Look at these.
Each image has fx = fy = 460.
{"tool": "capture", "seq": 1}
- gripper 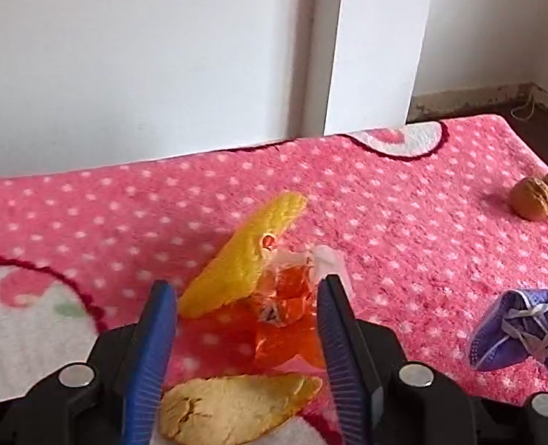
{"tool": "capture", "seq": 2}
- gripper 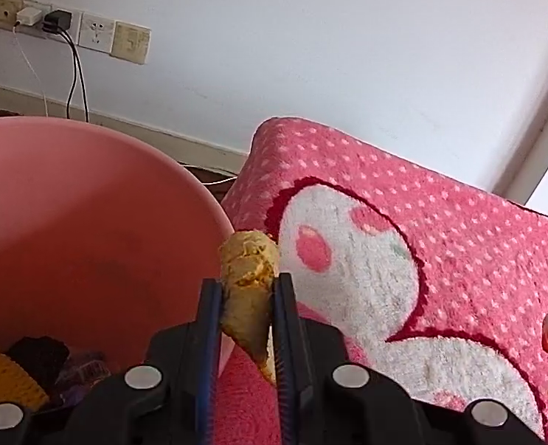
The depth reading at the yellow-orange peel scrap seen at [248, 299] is 4.6 inches.
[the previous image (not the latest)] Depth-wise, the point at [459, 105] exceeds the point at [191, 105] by 22.7 inches.
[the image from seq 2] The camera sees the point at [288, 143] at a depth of 13.5 inches.
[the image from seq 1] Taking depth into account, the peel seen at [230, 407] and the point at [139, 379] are 4.6 inches apart.
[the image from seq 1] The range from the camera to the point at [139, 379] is 3.2 inches.
